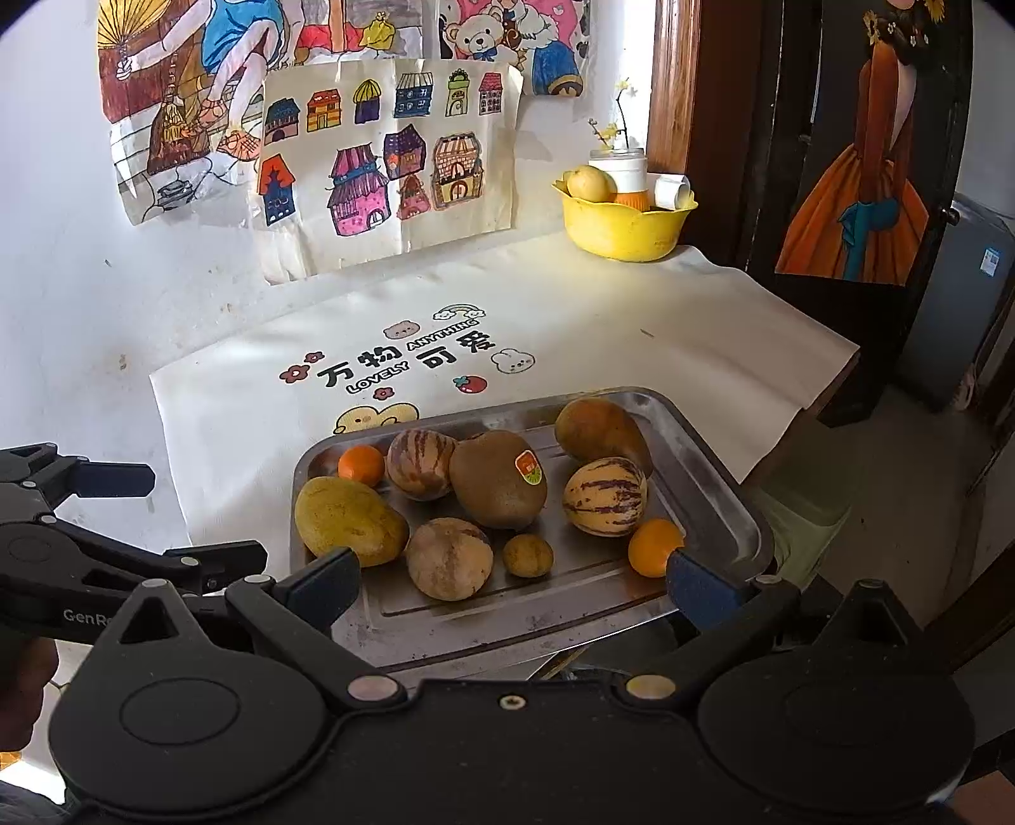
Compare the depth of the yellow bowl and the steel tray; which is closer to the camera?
Of the yellow bowl and the steel tray, nearest the camera position is the steel tray.

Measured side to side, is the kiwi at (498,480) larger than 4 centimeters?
yes

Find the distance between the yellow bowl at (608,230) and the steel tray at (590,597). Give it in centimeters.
From the yellow bowl at (608,230) to the steel tray at (590,597) it is 49.5 centimeters.

